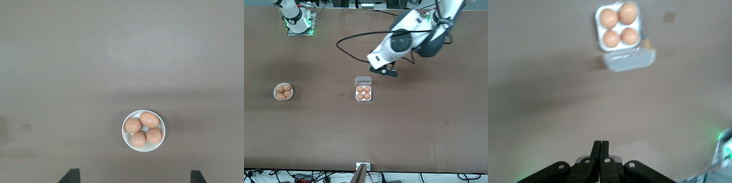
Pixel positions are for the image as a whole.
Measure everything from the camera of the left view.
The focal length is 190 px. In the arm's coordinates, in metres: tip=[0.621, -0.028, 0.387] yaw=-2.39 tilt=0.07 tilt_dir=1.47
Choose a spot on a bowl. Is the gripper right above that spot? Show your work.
Bowl: at (124, 129)
Spot straight below the gripper: (151, 104)
Gap right in the picture ≈ -0.075 m
Gap up in the picture ≈ -0.064 m
Picture right, in the arm's axes = (cos(yaw), sin(yaw)) = (cos(-2.39), sin(-2.39)) = (-0.731, -0.683)
Picture up, in the arm's axes = (-sin(yaw), cos(yaw)) = (0.683, -0.731)
Move = gap right × picture right + gap up × picture up = -0.075 × (-0.731, -0.683) + (-0.064) × (0.683, -0.731) = (0.011, 0.098) m
Goal = tip + move = (0.621, -0.028) + (0.011, 0.098) = (0.632, 0.070) m
Length of the move = √(0.011² + 0.098²) = 0.099 m
Lined up (within 0.02 m)? 0.099 ≥ 0.02, so no
